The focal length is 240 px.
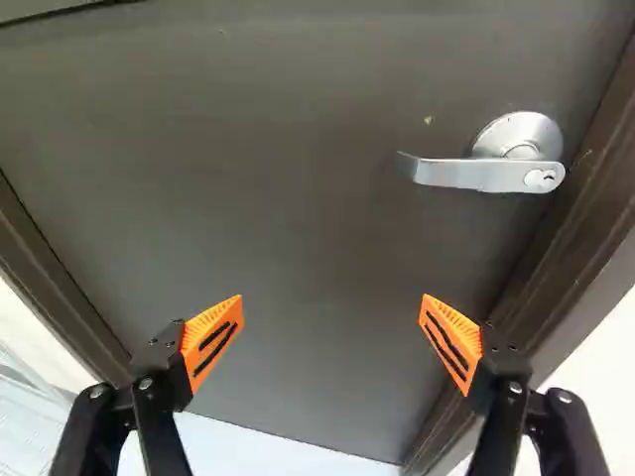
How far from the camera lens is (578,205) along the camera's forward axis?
0.237 metres

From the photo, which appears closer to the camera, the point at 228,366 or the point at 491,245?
the point at 491,245

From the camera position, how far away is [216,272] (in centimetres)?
43.8

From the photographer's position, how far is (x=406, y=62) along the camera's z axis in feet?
0.758

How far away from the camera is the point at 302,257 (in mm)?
381

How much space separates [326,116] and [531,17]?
20.0 centimetres

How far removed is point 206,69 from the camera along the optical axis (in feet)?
0.881

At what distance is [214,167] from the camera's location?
327 millimetres

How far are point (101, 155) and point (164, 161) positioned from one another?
0.110 meters

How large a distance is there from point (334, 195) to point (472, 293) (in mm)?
255

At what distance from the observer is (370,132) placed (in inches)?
10.58

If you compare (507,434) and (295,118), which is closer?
(507,434)

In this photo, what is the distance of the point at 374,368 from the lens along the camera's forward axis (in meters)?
0.510

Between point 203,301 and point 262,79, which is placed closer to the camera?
point 262,79

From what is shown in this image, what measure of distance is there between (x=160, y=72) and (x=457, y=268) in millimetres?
461

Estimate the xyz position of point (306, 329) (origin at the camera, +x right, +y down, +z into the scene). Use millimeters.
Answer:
(-41, 164, 478)

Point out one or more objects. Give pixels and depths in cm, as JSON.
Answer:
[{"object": "door", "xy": [289, 198], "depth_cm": 33.1}]

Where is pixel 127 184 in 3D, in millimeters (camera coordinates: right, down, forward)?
(-316, -102, 372)
